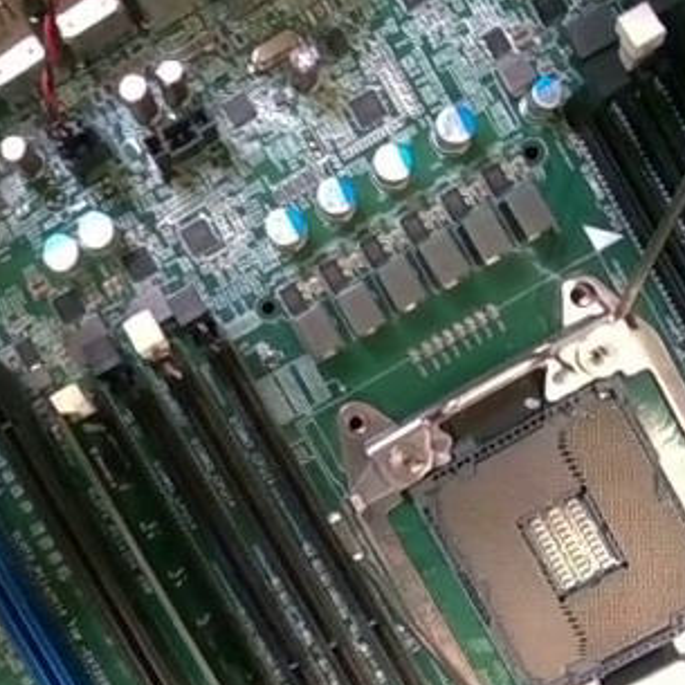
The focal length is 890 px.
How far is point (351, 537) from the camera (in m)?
0.203
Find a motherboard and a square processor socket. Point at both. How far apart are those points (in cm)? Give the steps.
Motherboard: at (227, 450), depth ≈ 19.7 cm
Square processor socket: at (562, 524), depth ≈ 19.9 cm
Difference across the image ≈ 7.7 cm
Depth difference = 19.9 - 19.7 = 0.2 cm
Total distance = √(difference across the image² + depth difference²) = √(7.7² + 0.2²) = 7.7 cm
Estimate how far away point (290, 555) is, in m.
0.200
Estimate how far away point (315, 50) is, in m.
0.185
